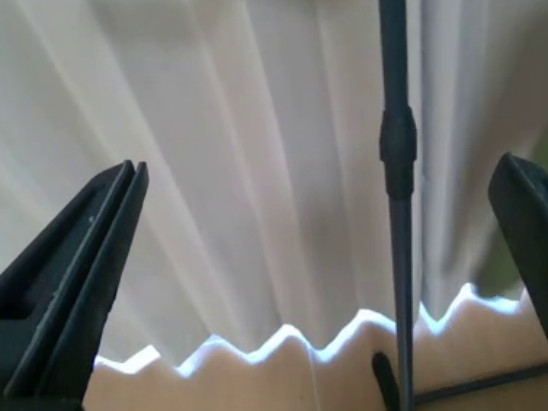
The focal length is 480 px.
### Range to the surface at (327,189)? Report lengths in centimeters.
86.1

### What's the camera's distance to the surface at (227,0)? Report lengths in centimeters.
57.2

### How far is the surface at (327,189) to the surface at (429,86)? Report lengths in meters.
0.265

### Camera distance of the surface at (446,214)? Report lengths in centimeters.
86.2

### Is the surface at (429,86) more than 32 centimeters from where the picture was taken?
yes

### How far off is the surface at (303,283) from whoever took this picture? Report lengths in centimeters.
100.3

